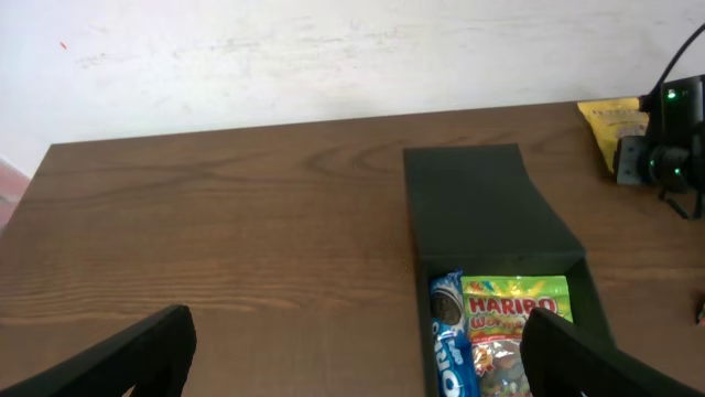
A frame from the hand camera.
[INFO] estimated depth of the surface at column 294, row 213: 0.581 m
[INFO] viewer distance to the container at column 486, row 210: 0.515 m
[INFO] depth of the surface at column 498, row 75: 0.644 m
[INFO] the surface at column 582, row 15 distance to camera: 0.564 m
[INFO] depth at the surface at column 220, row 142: 0.678 m
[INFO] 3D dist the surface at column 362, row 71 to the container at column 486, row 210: 0.322 m
